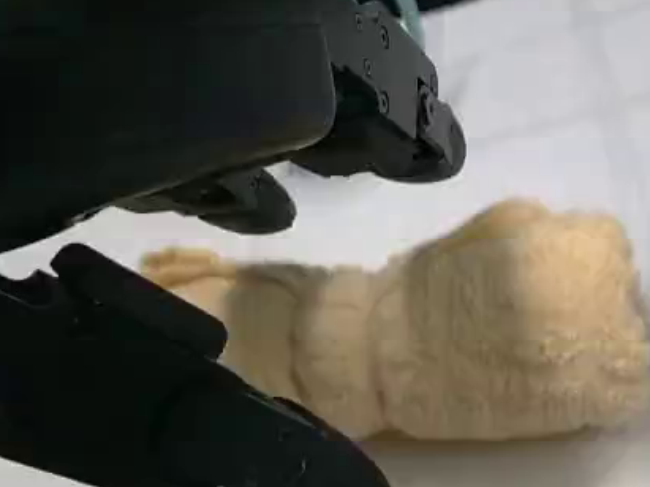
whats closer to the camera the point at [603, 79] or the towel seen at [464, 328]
Comparing the point at [603, 79] with the towel seen at [464, 328], the nearer to the camera is the towel seen at [464, 328].

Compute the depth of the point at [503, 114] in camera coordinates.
In camera coordinates, the point at [503, 114] has a depth of 323 mm.

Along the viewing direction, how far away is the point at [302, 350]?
In this image, the depth of the point at [302, 350] is roughly 178 mm.

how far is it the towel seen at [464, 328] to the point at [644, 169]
From the towel seen at [464, 328] to the point at [644, 169] it is 136 mm.

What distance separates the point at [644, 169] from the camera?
The distance between the lens and the point at [644, 169] is 248 mm.

